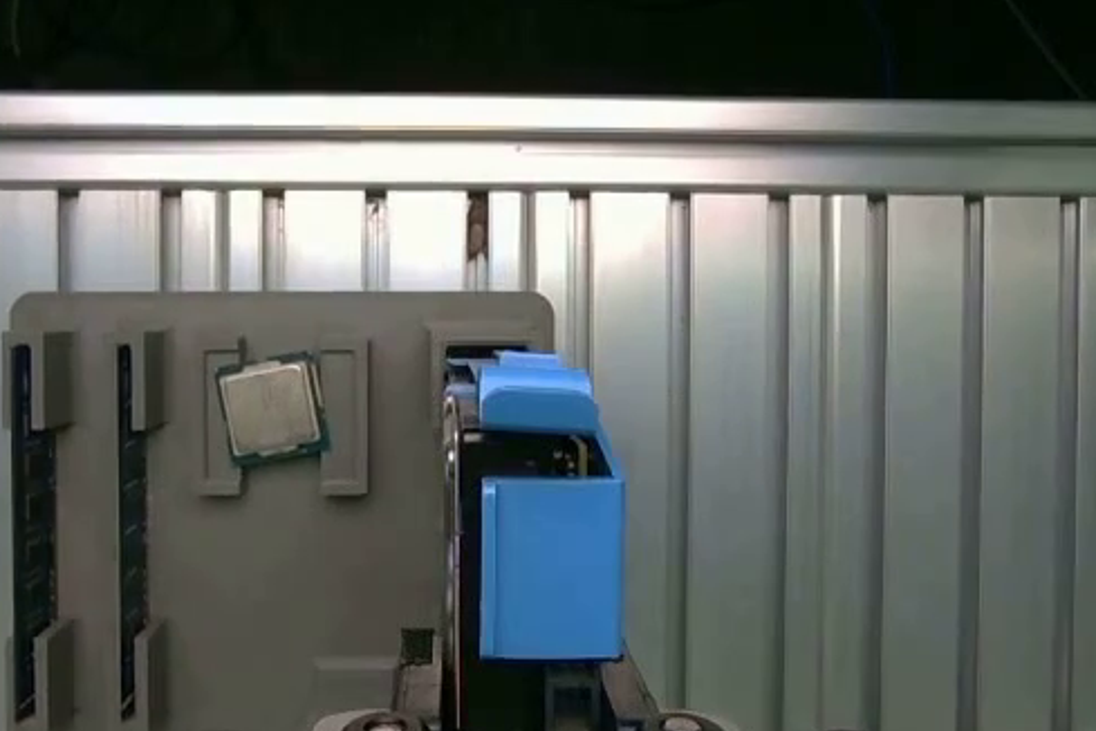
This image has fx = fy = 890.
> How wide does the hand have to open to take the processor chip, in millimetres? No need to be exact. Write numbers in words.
Thirty-six millimetres
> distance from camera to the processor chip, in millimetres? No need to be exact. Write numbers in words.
Three hundred twenty-six millimetres
